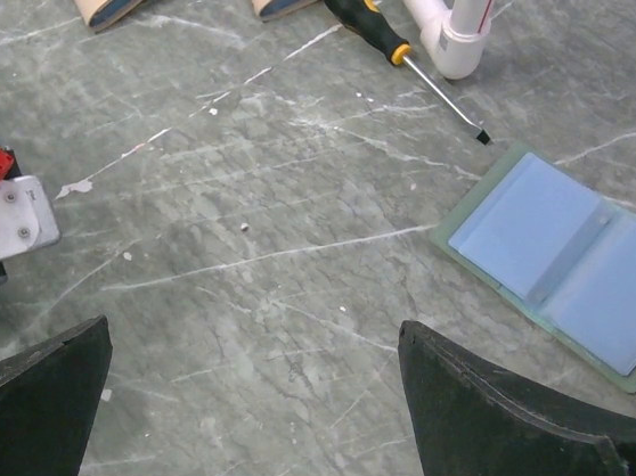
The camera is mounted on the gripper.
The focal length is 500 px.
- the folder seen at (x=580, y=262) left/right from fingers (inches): 8.4 to the right
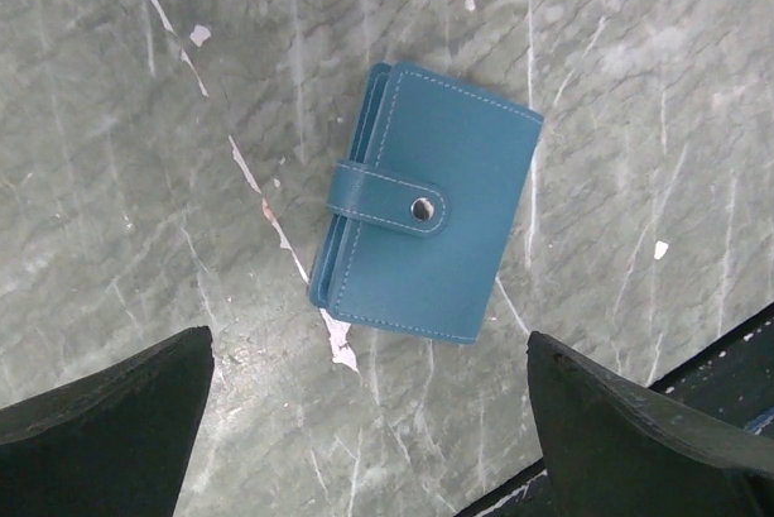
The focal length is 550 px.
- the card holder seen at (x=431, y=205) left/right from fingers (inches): 0.9 to the right
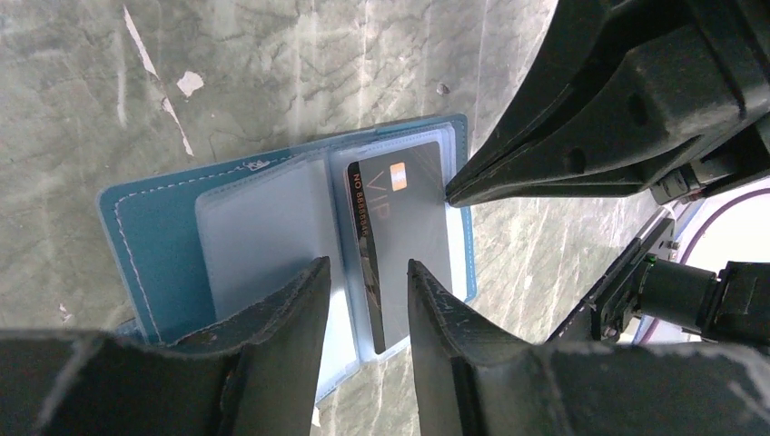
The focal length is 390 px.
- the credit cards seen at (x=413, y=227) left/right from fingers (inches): 0.8 to the right
